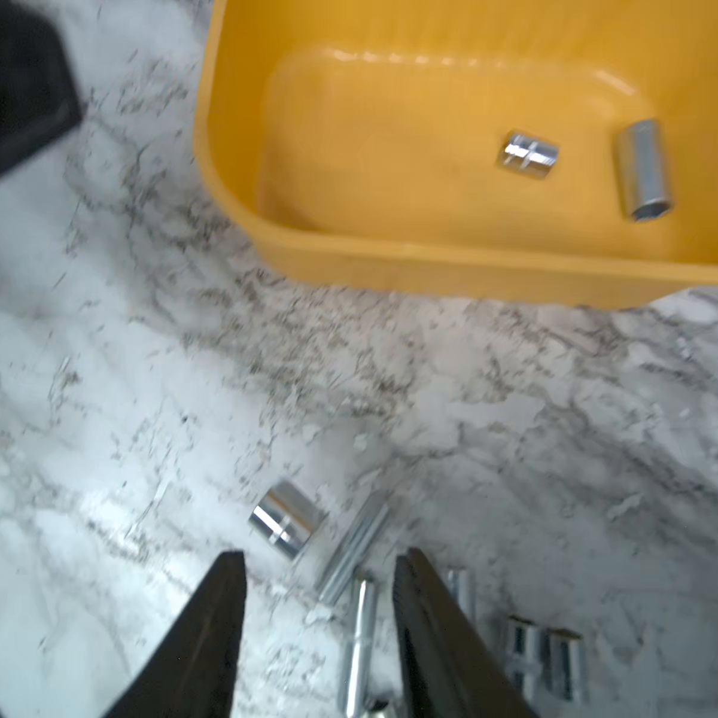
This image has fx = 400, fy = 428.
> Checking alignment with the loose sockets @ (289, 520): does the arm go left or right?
My answer: left.
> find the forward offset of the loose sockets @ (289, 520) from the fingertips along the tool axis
Estimated 2.7 in.
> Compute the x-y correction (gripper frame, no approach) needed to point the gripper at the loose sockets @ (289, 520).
Move 0.6 in to the left and 2.4 in down.
